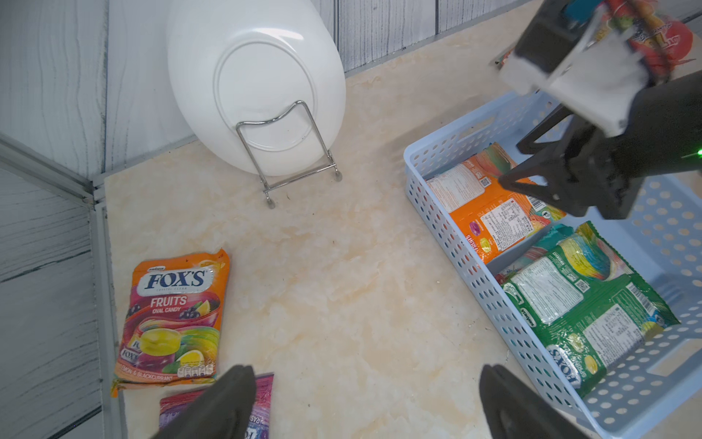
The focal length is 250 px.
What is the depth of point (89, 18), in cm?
29.8
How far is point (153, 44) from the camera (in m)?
0.337
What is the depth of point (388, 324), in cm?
31.8
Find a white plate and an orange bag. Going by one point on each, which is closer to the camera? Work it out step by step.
White plate: pixel (252, 53), depth ~ 25.8 cm
Orange bag: pixel (169, 345), depth ~ 29.9 cm
Comparison: 25.8 < 29.9
Answer: white plate
